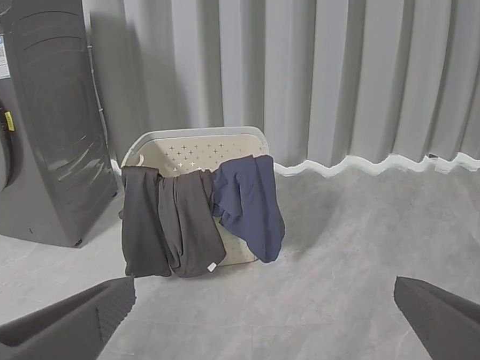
**Question:** How far away from the viewer does the dark grey garment at pixel column 195, row 248 sit?
(1) 65.1 cm (2) 125.7 cm
**Answer:** (1) 65.1 cm

**Question:** check: width of the navy garment at pixel column 245, row 205 < 10 cm?
(1) Yes (2) No
**Answer:** (2) No

**Question:** Estimate, in the real 3D scene, the distance from the navy garment at pixel column 245, row 205 to the dark grey garment at pixel column 195, row 248.
(1) 34.6 cm (2) 17.1 cm (3) 142.3 cm (4) 70.2 cm
**Answer:** (2) 17.1 cm

**Question:** The navy garment at pixel column 245, row 205: how long?
(1) 54.1 cm (2) 15.3 cm (3) 23.3 cm (4) 35.5 cm
**Answer:** (3) 23.3 cm

